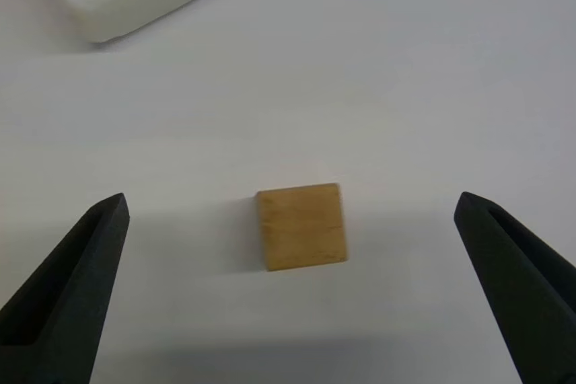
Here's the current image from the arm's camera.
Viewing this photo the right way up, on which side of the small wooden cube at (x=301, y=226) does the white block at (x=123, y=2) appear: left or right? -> Left
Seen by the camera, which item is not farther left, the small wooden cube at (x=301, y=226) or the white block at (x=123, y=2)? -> The small wooden cube
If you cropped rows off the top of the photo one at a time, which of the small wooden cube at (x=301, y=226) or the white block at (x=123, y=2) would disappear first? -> The white block
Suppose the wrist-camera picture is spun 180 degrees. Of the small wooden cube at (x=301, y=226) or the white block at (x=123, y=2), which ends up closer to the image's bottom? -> The white block
